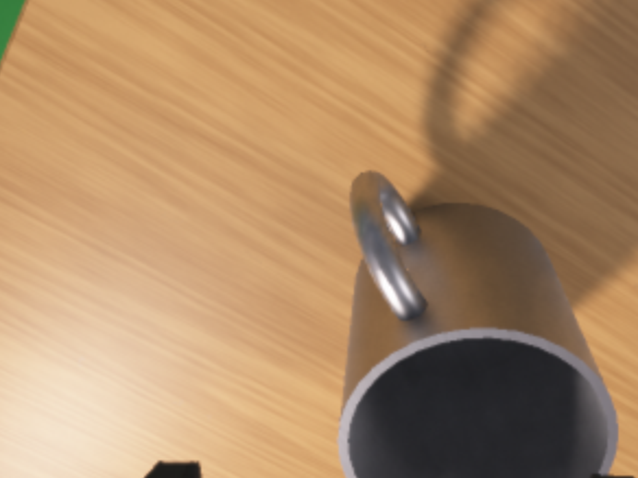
Which is the far one, the spot at [199, 413] or the spot at [282, 49]? Answer: The spot at [199, 413].
Which is the far one, the spot at [7, 278] or the spot at [234, 105]? Answer: The spot at [7, 278].
Which is the far one, the spot at [623, 463] or the spot at [591, 398]? Answer: The spot at [623, 463].
